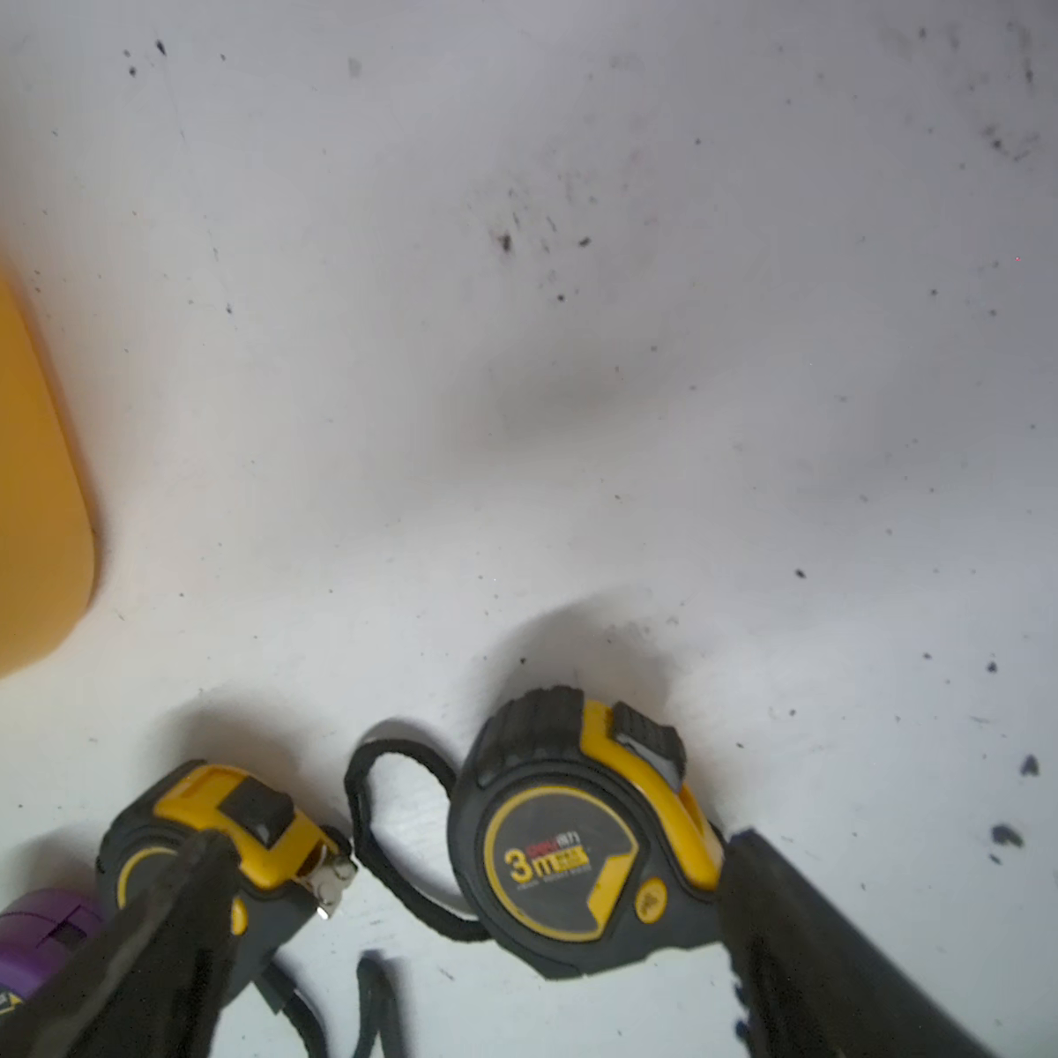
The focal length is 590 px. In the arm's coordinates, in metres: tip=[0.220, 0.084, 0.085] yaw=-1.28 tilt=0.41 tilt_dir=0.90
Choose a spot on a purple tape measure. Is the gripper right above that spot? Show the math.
Purple tape measure: at (28, 942)
Where the gripper would land: (522, 714)
Offset right in the picture ≈ -0.166 m
Offset up in the picture ≈ -0.094 m
Picture right, in the arm's axes = (cos(yaw), sin(yaw)) = (cos(-1.28), sin(-1.28)) = (0.287, -0.958)
Picture up, in the arm's axes = (-sin(yaw), cos(yaw)) = (0.958, 0.287)
Move = offset right * picture right + offset up * picture up = -0.166 * (0.287, -0.958) + (-0.094) * (0.958, 0.287) = (-0.138, 0.132) m
Goal = tip + move = (0.220, 0.084) + (-0.138, 0.132) = (0.082, 0.216) m
Length of the move = sqrt((-0.138)^2 + 0.132^2) = 0.191 m
Lined up (within 0.02 m)? 0.191 >= 0.02, so no
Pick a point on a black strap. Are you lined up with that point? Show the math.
Black strap: at (457, 927)
Where the gripper would land: (522, 714)
Offset right in the picture ≈ -0.023 m
Offset up in the picture ≈ -0.079 m
Picture right, in the arm's axes = (cos(yaw), sin(yaw)) = (cos(-1.28), sin(-1.28)) = (0.287, -0.958)
Picture up, in the arm's axes = (-sin(yaw), cos(yaw)) = (0.958, 0.287)
Move = offset right * picture right + offset up * picture up = -0.023 * (0.287, -0.958) + (-0.079) * (0.958, 0.287) = (-0.082, -0.001) m
Goal = tip + move = (0.220, 0.084) + (-0.082, -0.001) = (0.138, 0.083) m
Length of the move = sqrt((-0.082)^2 + (-0.001)^2) = 0.082 m
Lined up (within 0.02 m)? 0.082 >= 0.02, so no
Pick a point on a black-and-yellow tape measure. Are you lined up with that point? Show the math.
Black-and-yellow tape measure: at (586, 853)
Where the gripper would land: (522, 714)
Offset right in the picture ≈ 0.017 m
Offset up in the picture ≈ -0.027 m
Picture right, in the arm's axes = (cos(yaw), sin(yaw)) = (cos(-1.28), sin(-1.28)) = (0.287, -0.958)
Picture up, in the arm's axes = (-sin(yaw), cos(yaw)) = (0.958, 0.287)
Move = offset right * picture right + offset up * picture up = 0.017 * (0.287, -0.958) + (-0.027) * (0.958, 0.287) = (-0.021, -0.024) m
Goal = tip + move = (0.220, 0.084) + (-0.021, -0.024) = (0.199, 0.060) m
Length of the move = sqrt((-0.021)^2 + (-0.024)^2) = 0.032 m
Lined up (within 0.02 m)? 0.032 >= 0.02, so no
